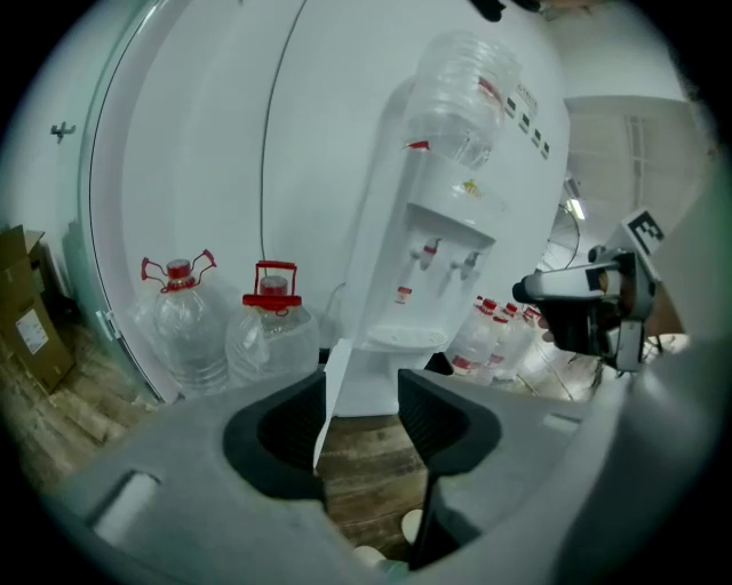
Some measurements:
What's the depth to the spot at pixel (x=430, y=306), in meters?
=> Somewhere near 0.421 m.
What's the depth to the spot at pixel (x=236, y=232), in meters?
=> Somewhere near 0.428 m.
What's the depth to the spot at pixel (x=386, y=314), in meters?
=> Somewhere near 0.407 m.
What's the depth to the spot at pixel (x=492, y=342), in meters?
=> Somewhere near 0.656 m.
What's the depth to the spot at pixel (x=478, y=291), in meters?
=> Somewhere near 0.402 m.
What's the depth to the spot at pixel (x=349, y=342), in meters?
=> Somewhere near 0.413 m.
